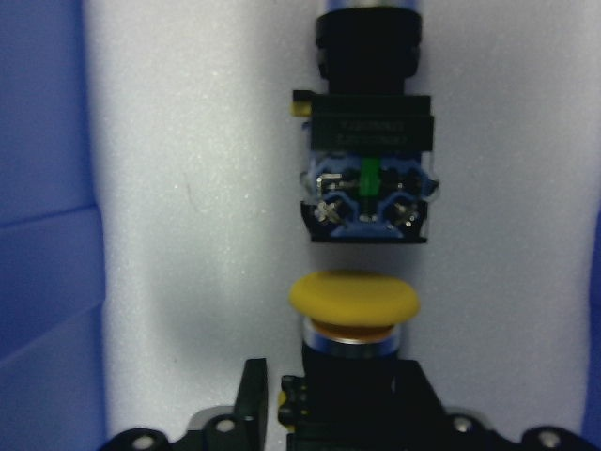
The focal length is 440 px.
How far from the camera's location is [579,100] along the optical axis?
5.61 inches

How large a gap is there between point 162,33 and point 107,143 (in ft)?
0.131

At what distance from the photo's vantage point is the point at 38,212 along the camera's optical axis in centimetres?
11.8

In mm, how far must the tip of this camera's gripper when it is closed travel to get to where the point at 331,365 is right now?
43

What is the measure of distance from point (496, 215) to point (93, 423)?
154mm

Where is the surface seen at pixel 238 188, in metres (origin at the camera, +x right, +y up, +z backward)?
(-0.022, 0.013, -0.147)

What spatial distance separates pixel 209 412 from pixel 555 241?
0.125 metres

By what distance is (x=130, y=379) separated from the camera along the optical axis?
15.5cm

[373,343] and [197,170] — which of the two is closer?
[373,343]

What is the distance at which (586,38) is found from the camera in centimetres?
14.0

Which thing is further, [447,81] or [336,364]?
[447,81]

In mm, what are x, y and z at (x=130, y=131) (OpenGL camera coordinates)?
(-57, 32, -144)

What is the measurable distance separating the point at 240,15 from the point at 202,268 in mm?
84

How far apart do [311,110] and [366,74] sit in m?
0.018

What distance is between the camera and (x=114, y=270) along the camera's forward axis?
0.150m

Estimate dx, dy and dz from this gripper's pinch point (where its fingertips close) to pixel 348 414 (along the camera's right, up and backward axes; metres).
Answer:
(0.000, 0.005, 0.038)

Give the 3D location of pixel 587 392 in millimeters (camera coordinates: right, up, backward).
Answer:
(103, -60, -157)

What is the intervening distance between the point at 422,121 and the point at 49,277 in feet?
0.357

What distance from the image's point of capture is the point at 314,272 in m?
0.148

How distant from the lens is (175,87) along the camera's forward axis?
0.142 m

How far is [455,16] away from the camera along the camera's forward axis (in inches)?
5.48

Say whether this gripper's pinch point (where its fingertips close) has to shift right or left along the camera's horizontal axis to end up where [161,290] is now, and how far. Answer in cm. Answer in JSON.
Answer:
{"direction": "left", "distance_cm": 6.1}

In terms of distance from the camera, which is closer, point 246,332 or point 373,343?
point 373,343

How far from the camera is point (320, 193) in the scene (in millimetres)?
118
